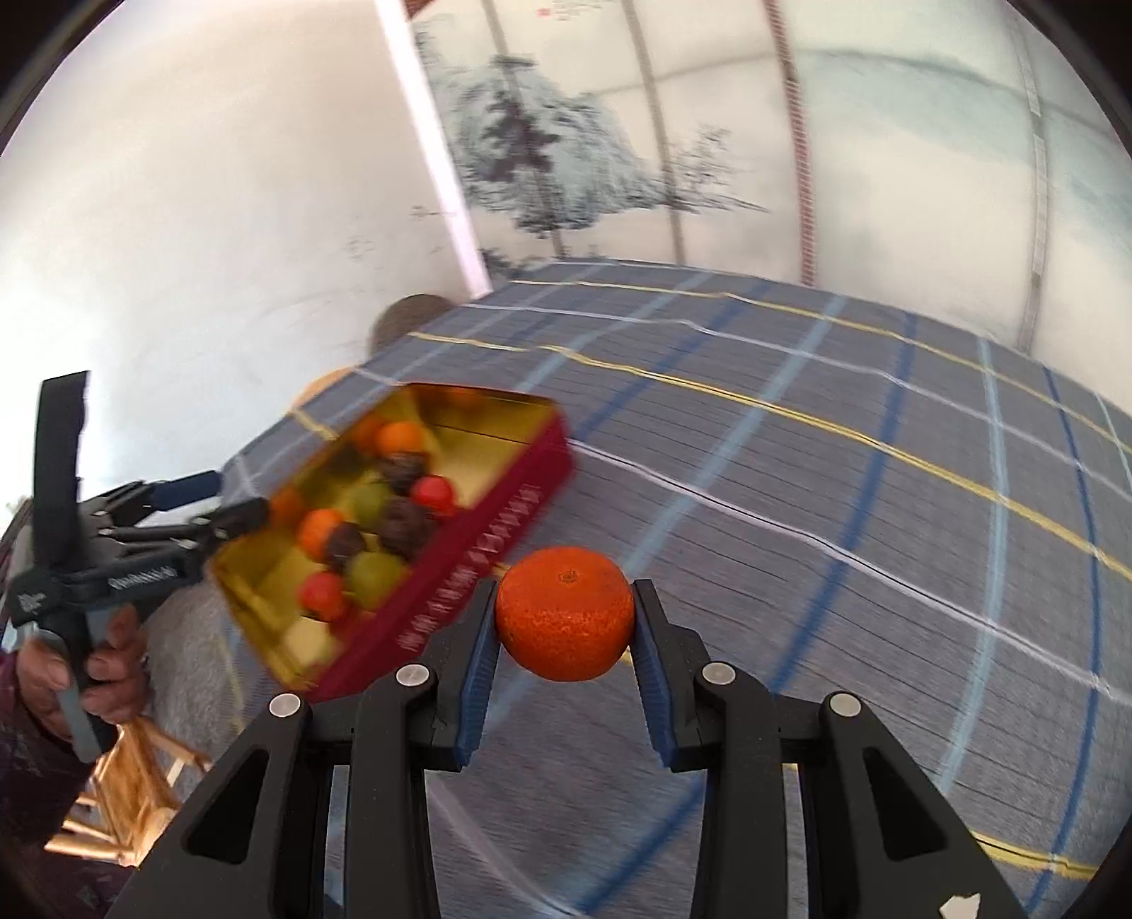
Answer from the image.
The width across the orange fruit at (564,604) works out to 3.4 cm.
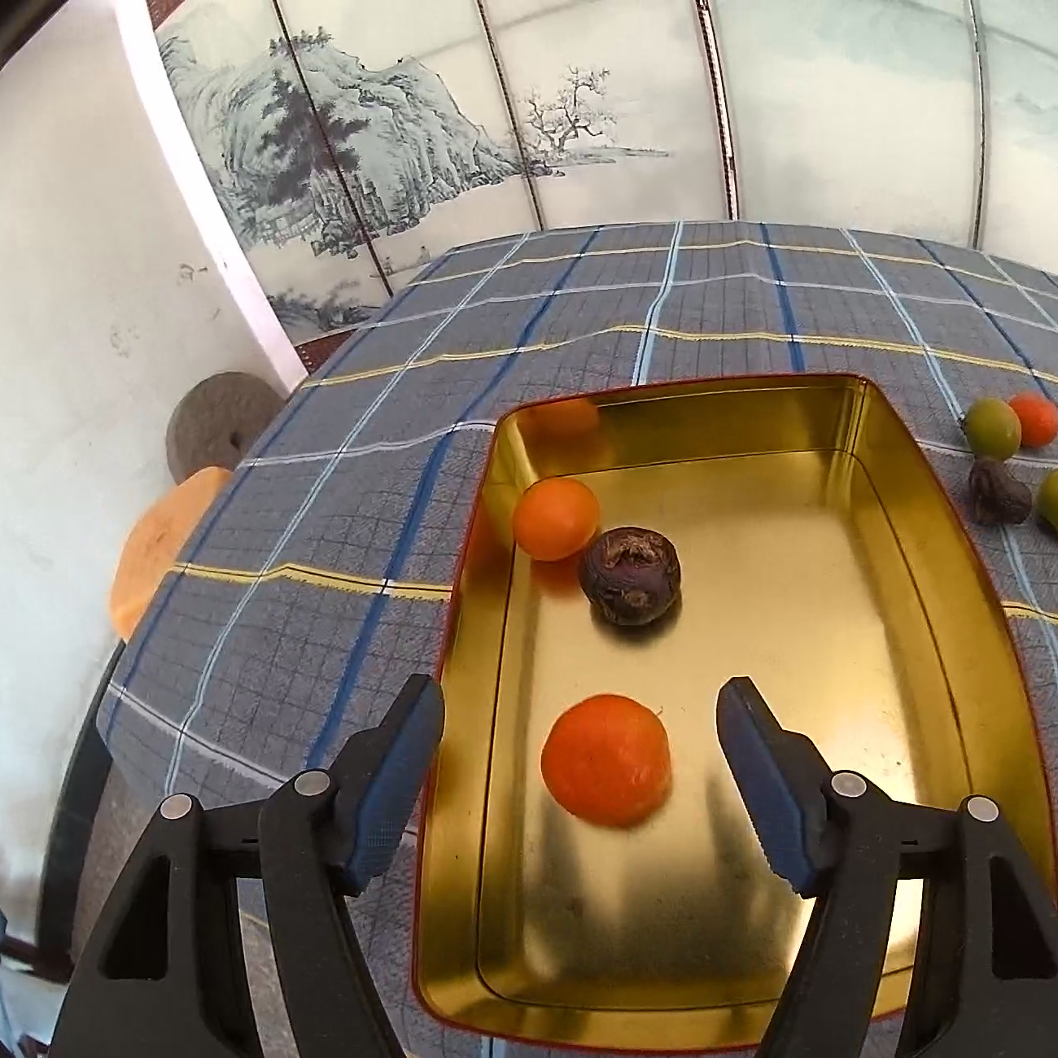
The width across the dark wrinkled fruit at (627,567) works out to 3.8 cm.
